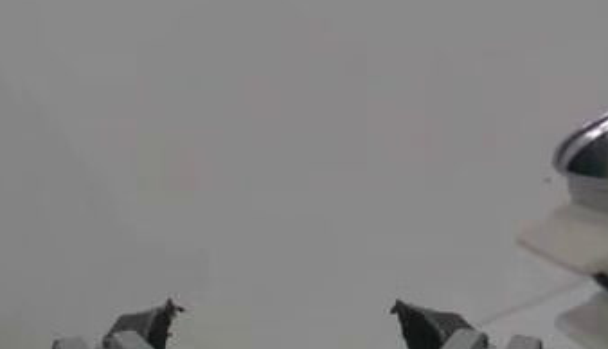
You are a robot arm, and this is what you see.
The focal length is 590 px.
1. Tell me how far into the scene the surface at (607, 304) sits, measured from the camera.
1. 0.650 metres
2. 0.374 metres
2
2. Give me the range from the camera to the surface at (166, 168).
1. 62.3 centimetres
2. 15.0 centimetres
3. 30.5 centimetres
1
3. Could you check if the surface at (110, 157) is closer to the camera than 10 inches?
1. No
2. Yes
1
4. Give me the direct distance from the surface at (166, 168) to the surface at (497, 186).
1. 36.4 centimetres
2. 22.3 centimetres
1
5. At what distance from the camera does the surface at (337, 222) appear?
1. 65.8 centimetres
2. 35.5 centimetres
1
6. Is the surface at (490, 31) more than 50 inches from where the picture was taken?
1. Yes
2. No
2
